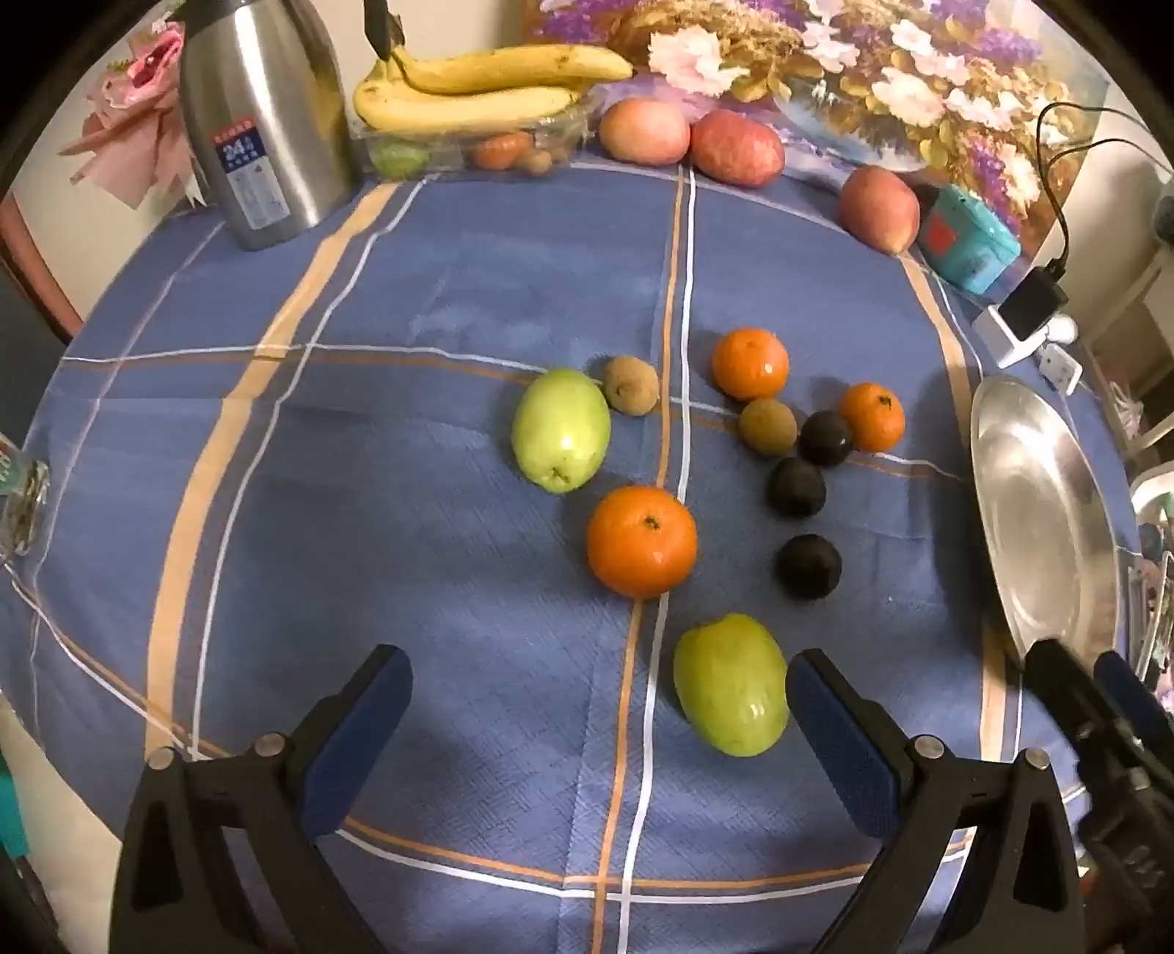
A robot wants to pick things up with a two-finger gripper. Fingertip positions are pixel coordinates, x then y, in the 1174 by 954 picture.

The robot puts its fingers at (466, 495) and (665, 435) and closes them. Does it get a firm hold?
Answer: Yes

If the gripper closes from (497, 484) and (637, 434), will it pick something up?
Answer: Yes

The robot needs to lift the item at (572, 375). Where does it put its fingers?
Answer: [[491, 435], [634, 445]]

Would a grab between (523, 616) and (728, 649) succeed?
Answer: No

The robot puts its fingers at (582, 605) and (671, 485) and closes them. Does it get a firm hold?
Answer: Yes

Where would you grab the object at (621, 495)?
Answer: [[535, 539], [732, 562]]

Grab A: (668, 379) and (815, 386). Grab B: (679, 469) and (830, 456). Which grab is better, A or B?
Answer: A

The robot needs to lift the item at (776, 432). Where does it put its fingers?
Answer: [[690, 396], [803, 379]]

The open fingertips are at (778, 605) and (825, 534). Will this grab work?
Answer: Yes

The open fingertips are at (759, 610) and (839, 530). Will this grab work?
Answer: Yes

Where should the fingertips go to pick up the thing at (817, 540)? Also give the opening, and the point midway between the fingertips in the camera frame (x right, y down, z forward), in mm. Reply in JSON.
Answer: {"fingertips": [[776, 608], [827, 532]], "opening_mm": 44, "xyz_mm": [87, 22, 171]}

